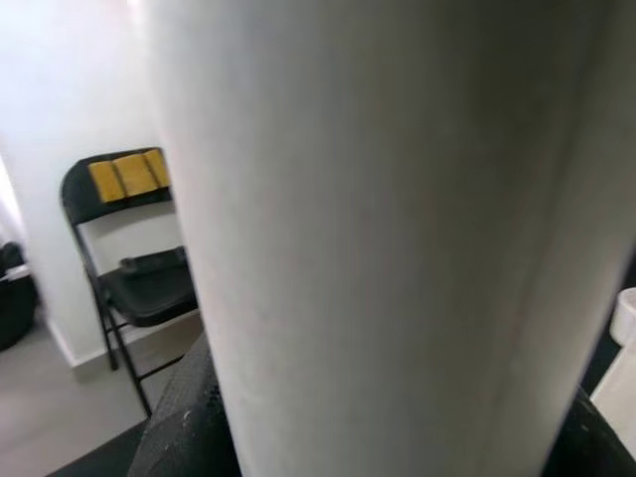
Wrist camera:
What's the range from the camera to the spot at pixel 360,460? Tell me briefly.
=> The spot at pixel 360,460 has a depth from the camera of 2 in.
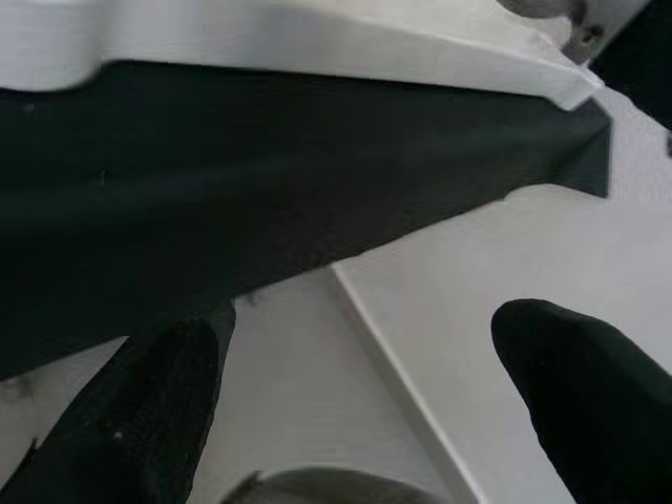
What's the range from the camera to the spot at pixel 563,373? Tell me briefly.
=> The spot at pixel 563,373 has a depth from the camera of 3 in.
